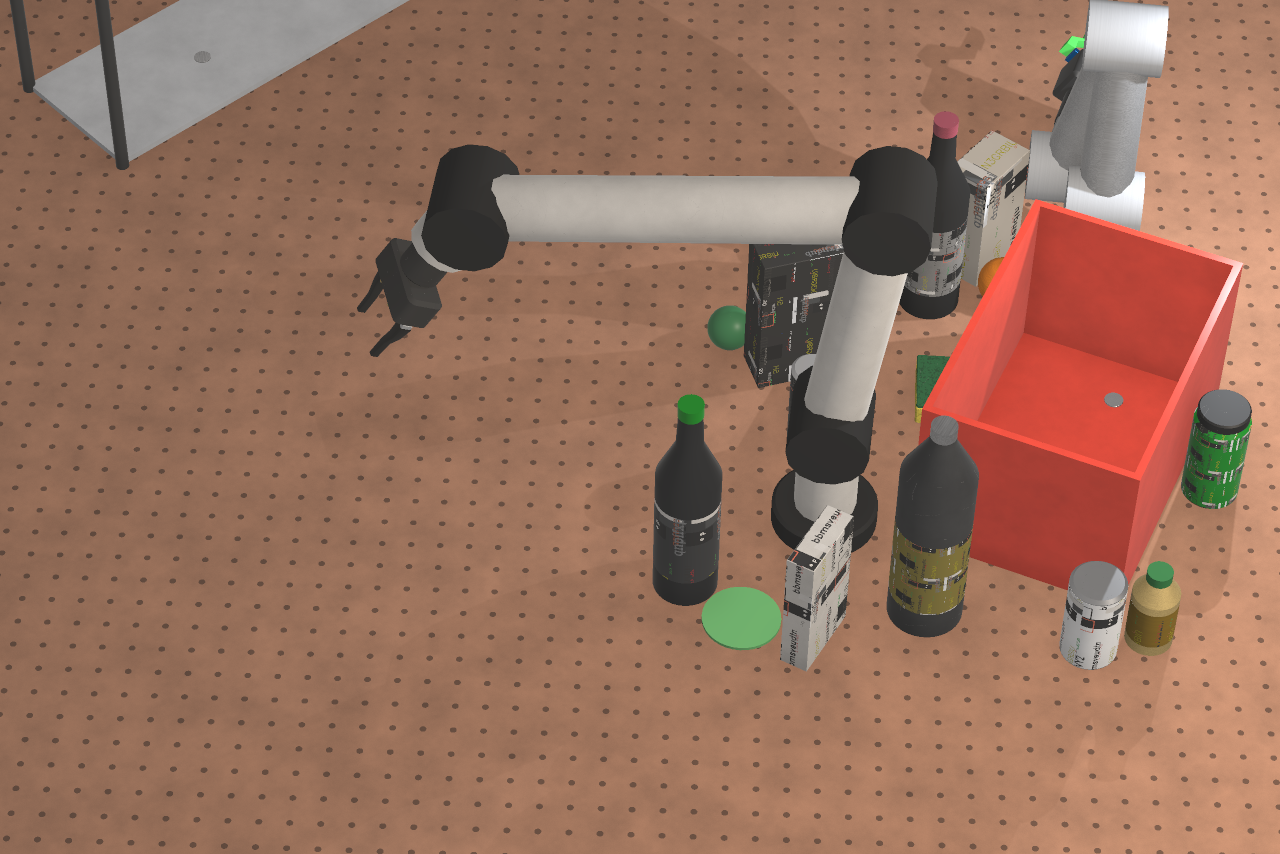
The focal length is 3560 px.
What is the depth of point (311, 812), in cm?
391.3
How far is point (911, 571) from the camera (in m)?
4.019
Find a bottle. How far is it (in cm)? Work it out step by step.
Pixel: (687, 512)
Edges: (654, 499), (720, 500)
Size in pixels = √((720 - 654)² + (500 - 499)²) = 66 px
Real size ≈ 7.4 cm
Distance from the camera = focal length × real size / size in pixels = 3560 × 7.4 / 66 = 399.2 cm
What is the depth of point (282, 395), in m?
4.339
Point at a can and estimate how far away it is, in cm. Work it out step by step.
Pixel: (1093, 615)
Edges: (1065, 610), (1122, 620)
Size in pixels = √((1122 - 1065)² + (620 - 610)²) = 58 px
Real size ≈ 6.5 cm
Distance from the camera = focal length × real size / size in pixels = 3560 × 6.5 / 58 = 399.0 cm
